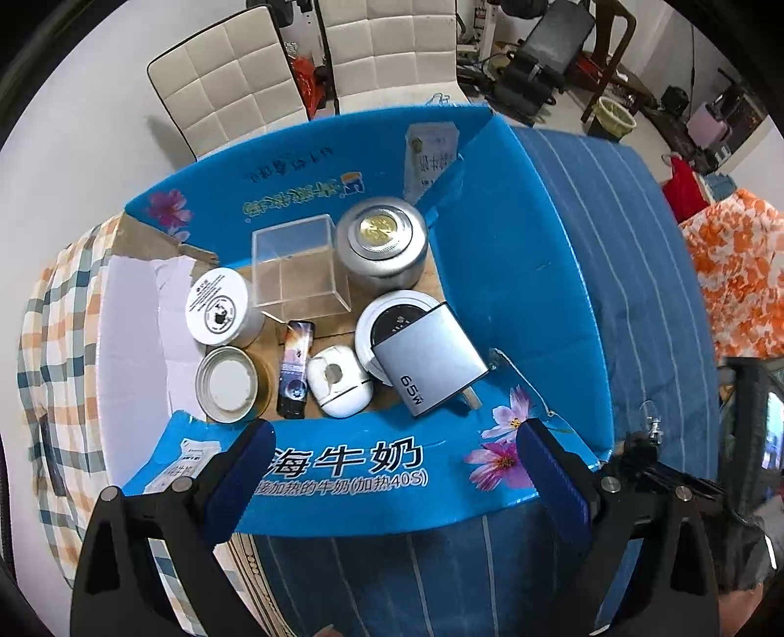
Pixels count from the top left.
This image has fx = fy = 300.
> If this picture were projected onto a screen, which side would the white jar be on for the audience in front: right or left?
left
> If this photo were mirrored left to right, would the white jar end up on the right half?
yes
